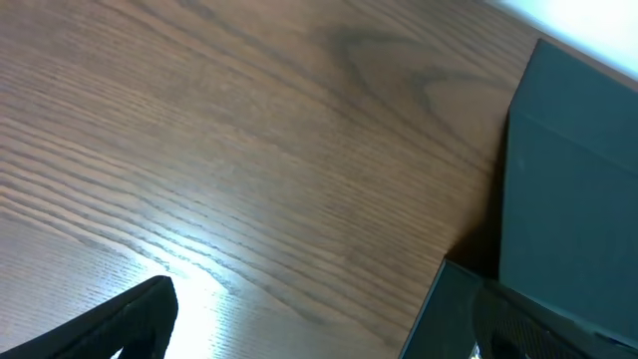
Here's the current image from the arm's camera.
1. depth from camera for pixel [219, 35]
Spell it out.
two hundred eighty-six millimetres
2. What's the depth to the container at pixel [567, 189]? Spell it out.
three hundred eight millimetres
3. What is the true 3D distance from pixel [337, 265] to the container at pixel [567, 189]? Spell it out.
two hundred thirty-three millimetres
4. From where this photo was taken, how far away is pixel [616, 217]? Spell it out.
three hundred fifteen millimetres
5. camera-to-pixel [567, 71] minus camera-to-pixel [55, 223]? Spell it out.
fifty-two millimetres
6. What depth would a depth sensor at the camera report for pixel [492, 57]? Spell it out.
three hundred twenty millimetres
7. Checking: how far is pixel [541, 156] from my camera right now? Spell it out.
three hundred fourteen millimetres
